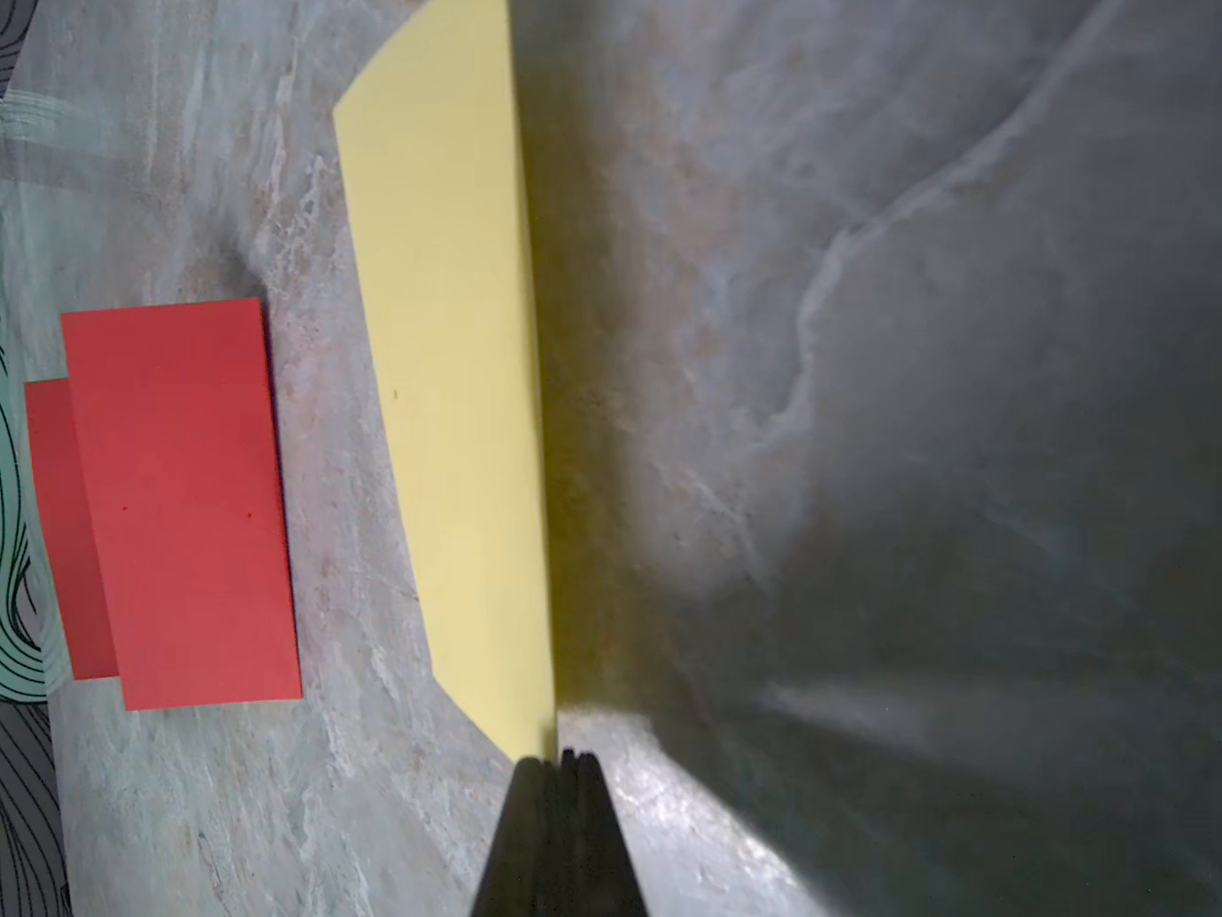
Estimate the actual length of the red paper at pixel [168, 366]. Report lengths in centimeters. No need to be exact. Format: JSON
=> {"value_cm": 12}
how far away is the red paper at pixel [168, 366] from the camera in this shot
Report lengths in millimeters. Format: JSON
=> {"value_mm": 181}
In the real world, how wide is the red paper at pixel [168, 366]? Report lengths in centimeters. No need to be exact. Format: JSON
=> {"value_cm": 6}
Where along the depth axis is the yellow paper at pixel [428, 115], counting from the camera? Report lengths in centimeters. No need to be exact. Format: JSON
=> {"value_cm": 11}
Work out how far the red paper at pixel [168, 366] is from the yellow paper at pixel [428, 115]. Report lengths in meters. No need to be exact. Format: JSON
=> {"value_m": 0.12}
